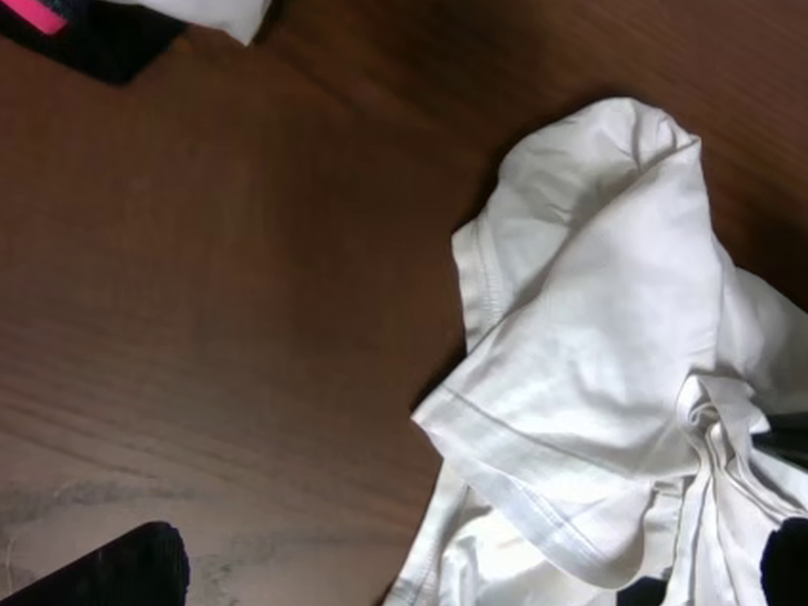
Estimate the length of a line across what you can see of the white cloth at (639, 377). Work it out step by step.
Real size ≈ 23.8 cm
Endpoints: (639, 103), (639, 576)
Apparent size = 576 − 103 = 473 px
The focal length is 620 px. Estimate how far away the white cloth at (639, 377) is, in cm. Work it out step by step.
Depth = focal length × real size ÷ apparent size = 620 × 23.8 ÷ 473 = 31.2 cm
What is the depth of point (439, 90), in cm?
30.2
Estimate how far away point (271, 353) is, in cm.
27.5
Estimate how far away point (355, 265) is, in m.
0.288
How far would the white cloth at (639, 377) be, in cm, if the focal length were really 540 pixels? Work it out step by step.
Depth = focal length × real size ÷ apparent size = 540 × 23.8 ÷ 473 = 27.2 cm
